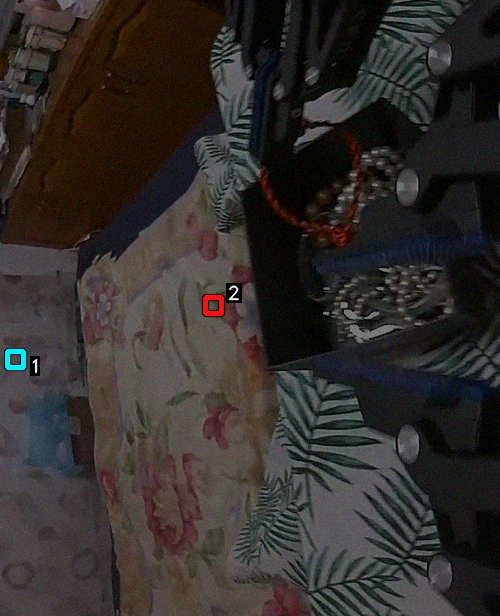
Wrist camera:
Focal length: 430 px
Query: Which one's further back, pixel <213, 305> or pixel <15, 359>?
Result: pixel <15, 359>
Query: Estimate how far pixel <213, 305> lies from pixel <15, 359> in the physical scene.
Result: roughly 55.3 inches
